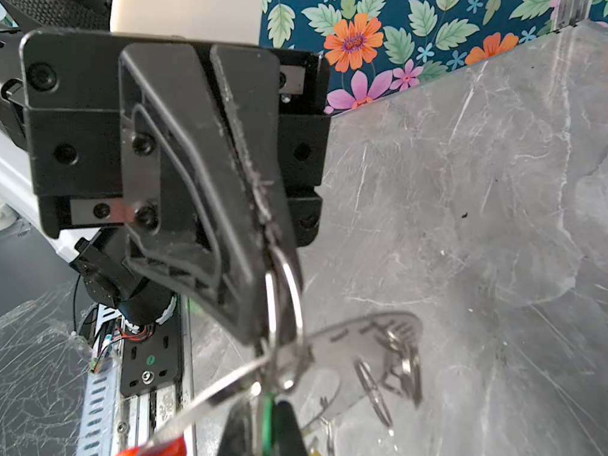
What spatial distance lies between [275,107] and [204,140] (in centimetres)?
2.6

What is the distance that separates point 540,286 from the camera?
0.437 m

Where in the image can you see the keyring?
(356, 340)

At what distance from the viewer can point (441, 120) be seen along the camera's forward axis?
62.3 cm

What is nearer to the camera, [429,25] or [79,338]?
[79,338]

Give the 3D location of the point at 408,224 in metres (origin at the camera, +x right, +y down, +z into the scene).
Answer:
(0.126, -0.007, 0.519)

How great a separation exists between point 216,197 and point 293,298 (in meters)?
0.025

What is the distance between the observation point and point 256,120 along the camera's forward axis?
99mm

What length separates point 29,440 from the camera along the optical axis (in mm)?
430

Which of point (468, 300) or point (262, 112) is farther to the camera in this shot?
point (468, 300)

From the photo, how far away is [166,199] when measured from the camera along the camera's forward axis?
0.371 ft

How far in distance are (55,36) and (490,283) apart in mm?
444

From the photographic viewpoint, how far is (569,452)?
35.2 cm

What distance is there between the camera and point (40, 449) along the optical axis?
0.422 m

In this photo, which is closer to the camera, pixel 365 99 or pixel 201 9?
pixel 201 9

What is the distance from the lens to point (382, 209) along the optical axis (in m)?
0.540

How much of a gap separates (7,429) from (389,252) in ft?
1.561

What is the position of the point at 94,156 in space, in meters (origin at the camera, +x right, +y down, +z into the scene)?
(-0.069, -0.022, 0.125)
